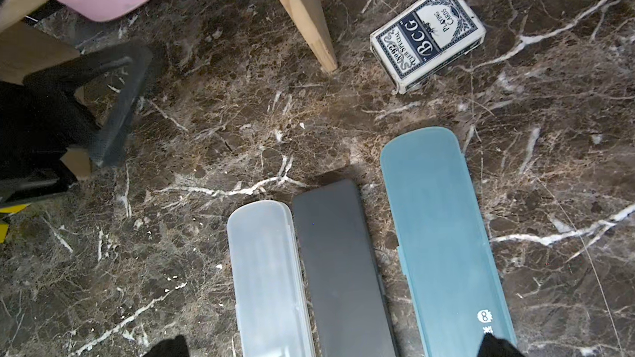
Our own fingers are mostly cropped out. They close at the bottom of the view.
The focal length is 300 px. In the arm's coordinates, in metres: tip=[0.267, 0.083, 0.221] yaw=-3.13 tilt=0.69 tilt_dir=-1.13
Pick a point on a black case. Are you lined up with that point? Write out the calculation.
Black case: pixel (337, 252)
Going straight down, the gripper lands at: (400, 271)
Offset right in the image ≈ -0.058 m
Offset up in the image ≈ 0.016 m
Image right, in the arm's axes = (cos(yaw), sin(yaw)) = (cos(-3.13), sin(-3.13)) = (-1.000, -0.012)
Image up, in the arm's axes = (-sin(yaw), cos(yaw)) = (0.012, -1.000)
Move = offset right × image right + offset up × image up = -0.058 × (-1.000, -0.012) + 0.016 × (0.012, -1.000) = (0.058, -0.015) m
Goal = tip + move = (0.267, 0.083) + (0.058, -0.015) = (0.325, 0.068) m
Distance to move = √(0.058² + (-0.015)²) = 0.060 m
Lined up (within 0.02 m)? 0.060 ≥ 0.02, so no
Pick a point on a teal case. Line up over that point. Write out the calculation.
Teal case: pixel (445, 252)
Going straight down, the gripper lands at: (400, 271)
Offset right in the image ≈ 0.040 m
Offset up in the image ≈ 0.018 m
Image right, in the arm's axes = (cos(yaw), sin(yaw)) = (cos(-3.13), sin(-3.13)) = (-1.000, -0.012)
Image up, in the arm's axes = (-sin(yaw), cos(yaw)) = (0.012, -1.000)
Move = offset right × image right + offset up × image up = 0.040 × (-1.000, -0.012) + 0.018 × (0.012, -1.000) = (-0.040, -0.018) m
Goal = tip + move = (0.267, 0.083) + (-0.040, -0.018) = (0.227, 0.065) m
Distance to move = √((-0.040)² + (-0.018)²) = 0.044 m
Lined up before the move (within 0.02 m)? 0.044 ≥ 0.02, so no
